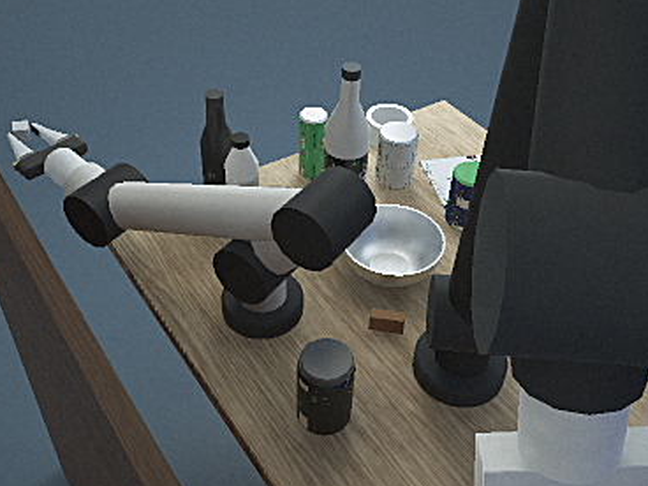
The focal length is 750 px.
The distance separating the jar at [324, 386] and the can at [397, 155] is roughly 55.2 centimeters.
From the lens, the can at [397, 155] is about 136.1 centimeters away.
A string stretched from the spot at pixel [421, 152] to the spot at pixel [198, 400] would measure 81.3 centimeters.
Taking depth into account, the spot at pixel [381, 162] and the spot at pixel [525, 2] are 76.3 centimeters apart.
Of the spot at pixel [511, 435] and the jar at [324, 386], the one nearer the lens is the spot at pixel [511, 435].
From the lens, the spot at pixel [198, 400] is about 181.8 centimeters away.
